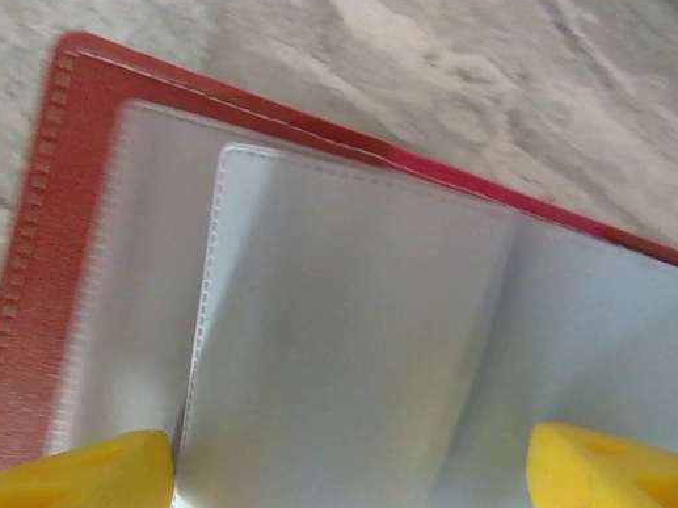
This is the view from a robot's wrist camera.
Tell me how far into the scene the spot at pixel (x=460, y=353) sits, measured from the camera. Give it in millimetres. 97
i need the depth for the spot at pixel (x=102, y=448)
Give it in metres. 0.083
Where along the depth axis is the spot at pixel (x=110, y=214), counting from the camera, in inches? 4.0
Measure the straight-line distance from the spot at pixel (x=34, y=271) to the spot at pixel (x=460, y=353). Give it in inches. 3.5
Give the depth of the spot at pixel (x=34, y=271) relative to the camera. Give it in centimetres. 10.7
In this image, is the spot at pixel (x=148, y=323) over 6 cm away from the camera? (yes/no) yes
